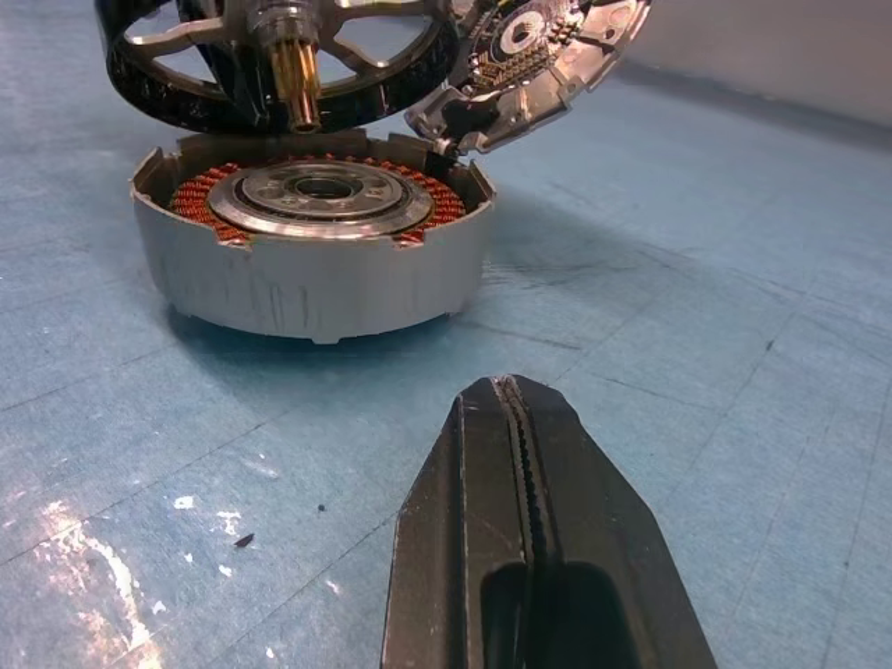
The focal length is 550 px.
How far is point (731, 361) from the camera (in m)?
0.162
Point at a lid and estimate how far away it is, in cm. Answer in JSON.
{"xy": [491, 70], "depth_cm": 19.2}
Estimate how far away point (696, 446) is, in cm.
13.2
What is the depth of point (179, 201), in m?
0.147
